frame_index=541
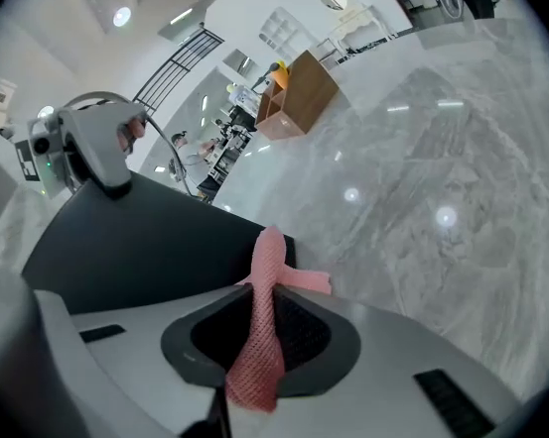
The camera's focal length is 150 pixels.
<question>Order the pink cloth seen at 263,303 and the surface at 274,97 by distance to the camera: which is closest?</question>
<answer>The pink cloth seen at 263,303</answer>
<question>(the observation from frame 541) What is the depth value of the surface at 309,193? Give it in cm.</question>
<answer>Approx. 20.2 cm</answer>
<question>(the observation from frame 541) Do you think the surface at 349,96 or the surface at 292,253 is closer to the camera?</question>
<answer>The surface at 292,253</answer>
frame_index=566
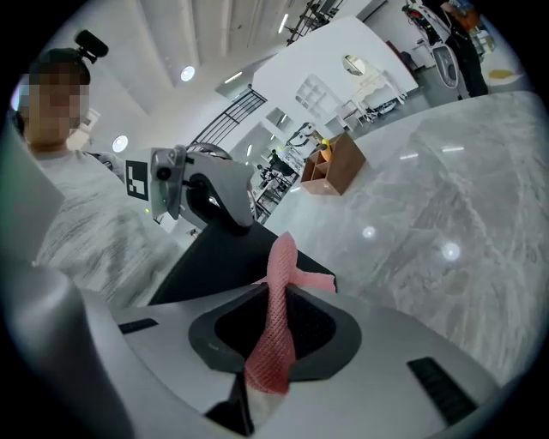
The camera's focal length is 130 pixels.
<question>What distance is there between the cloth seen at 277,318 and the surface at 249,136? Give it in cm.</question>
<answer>Approx. 524.7 cm</answer>
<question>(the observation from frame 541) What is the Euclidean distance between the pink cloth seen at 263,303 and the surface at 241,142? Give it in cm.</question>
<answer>Approx. 418.4 cm</answer>
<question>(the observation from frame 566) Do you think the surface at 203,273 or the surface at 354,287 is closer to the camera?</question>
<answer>The surface at 203,273</answer>
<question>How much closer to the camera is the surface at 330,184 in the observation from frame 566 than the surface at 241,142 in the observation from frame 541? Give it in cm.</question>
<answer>327.3 cm</answer>
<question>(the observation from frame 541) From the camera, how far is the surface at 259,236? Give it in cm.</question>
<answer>Approx. 13.5 cm</answer>
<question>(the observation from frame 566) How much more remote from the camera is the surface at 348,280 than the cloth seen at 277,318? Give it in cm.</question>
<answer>Approx. 9.6 cm</answer>
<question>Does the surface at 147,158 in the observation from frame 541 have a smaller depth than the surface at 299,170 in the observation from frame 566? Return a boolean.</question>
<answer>False</answer>
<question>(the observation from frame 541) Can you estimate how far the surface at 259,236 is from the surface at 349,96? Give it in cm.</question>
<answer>Approx. 31.6 cm</answer>
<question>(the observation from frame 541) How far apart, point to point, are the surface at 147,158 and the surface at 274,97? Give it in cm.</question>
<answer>Approx. 445.3 cm</answer>
